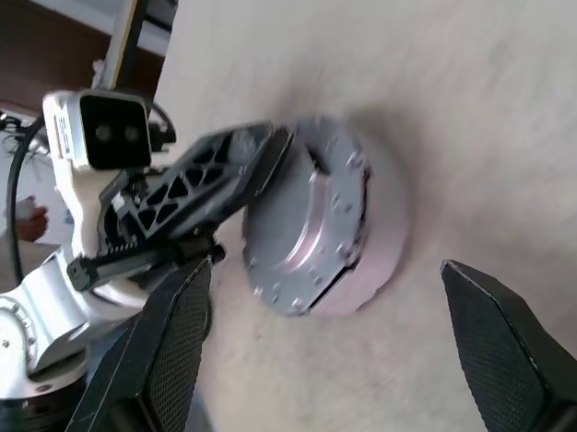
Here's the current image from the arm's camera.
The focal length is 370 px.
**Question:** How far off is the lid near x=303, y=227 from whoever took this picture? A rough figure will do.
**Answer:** Somewhere near 5 in.

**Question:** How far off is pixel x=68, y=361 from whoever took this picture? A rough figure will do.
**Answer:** Somewhere near 9 in.

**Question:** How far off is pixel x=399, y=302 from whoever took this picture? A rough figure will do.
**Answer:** Somewhere near 6 in.

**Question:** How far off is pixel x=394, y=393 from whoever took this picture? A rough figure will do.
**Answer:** Somewhere near 5 in.

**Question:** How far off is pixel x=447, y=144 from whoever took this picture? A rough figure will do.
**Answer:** Somewhere near 5 in.

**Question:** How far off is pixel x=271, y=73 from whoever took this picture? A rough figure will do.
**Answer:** Somewhere near 11 in.

